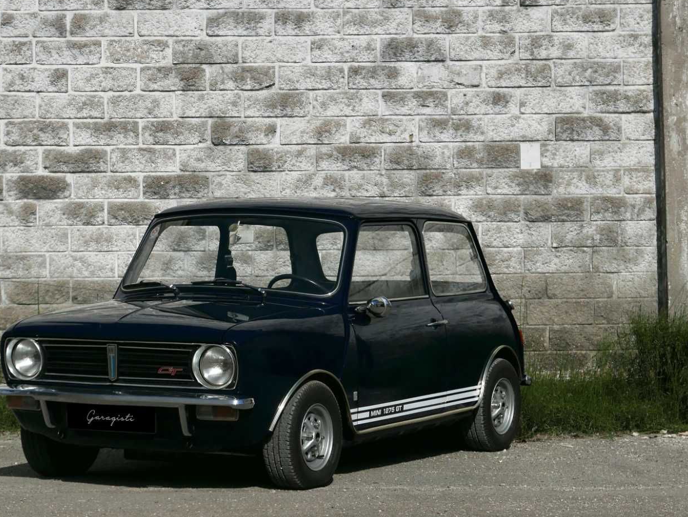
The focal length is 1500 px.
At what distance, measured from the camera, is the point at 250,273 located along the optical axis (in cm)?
917

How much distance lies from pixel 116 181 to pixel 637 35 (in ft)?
15.2

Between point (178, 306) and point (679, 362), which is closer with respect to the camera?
point (178, 306)

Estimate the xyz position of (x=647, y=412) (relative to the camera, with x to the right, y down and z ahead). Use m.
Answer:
(2.24, 1.14, 11.15)

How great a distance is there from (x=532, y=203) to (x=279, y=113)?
230 centimetres

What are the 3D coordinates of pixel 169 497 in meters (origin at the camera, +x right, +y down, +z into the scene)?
(-0.95, 1.30, 8.09)

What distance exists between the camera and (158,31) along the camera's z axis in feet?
42.3

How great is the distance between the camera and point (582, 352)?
13.1 meters

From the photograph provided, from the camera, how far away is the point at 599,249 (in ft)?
43.0

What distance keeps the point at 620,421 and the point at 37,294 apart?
502 centimetres

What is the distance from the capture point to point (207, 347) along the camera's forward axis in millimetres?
8056

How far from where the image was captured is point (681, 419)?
11.3 metres

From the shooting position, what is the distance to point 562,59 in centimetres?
1307

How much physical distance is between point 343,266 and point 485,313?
5.30ft

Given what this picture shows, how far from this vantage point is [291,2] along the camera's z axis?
12918 millimetres

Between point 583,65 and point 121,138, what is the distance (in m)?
4.00

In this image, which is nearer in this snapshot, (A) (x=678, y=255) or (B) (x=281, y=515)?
(B) (x=281, y=515)

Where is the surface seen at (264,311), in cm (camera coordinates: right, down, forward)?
(-45, 30, 851)

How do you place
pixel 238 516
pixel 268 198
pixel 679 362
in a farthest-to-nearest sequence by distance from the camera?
1. pixel 679 362
2. pixel 268 198
3. pixel 238 516

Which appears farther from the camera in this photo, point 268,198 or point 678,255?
point 678,255

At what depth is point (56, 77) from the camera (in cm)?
1281

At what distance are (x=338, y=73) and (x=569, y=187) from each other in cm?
221

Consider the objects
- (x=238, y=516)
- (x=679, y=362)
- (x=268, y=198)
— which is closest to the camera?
(x=238, y=516)
